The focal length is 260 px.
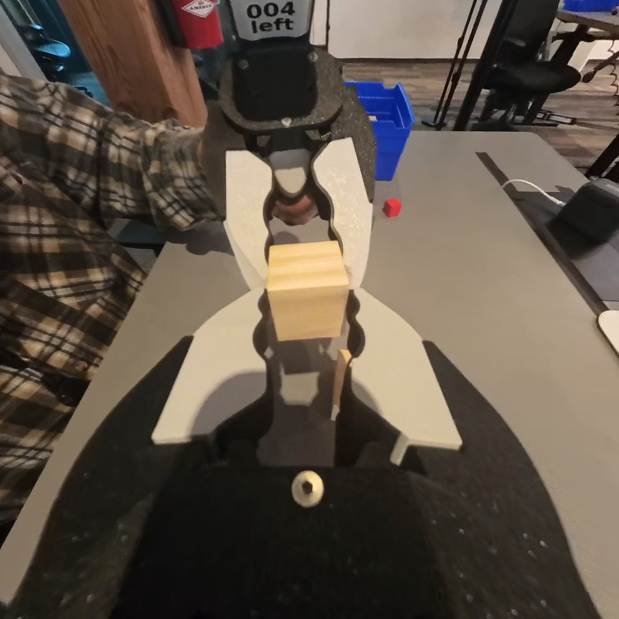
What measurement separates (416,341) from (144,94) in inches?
33.43

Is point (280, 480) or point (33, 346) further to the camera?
point (33, 346)

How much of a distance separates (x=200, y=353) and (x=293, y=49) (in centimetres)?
17.8

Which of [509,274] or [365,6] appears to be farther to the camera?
[365,6]

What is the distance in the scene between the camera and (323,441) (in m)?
0.238

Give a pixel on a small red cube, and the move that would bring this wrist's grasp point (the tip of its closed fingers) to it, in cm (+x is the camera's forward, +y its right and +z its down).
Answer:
(392, 207), offset (27.7, 13.4, -15.5)

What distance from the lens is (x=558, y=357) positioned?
28.6 centimetres

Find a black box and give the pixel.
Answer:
[589,207]

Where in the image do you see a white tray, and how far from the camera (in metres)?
(609, 328), 0.302 metres

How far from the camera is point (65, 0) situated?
0.504 metres

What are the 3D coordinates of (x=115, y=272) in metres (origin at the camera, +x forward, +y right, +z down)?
(0.371, -0.277, -0.053)

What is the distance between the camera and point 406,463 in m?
0.064

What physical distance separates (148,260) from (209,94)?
170.9 centimetres

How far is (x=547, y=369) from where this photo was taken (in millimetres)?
278

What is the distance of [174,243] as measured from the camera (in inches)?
15.78

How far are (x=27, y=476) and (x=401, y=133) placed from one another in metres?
0.673

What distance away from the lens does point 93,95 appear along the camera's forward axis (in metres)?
2.613

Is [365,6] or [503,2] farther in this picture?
[365,6]

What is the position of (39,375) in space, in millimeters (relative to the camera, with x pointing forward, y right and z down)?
(267, -278, 68)

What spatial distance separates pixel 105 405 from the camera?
0.848 feet

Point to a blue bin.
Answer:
(388, 123)
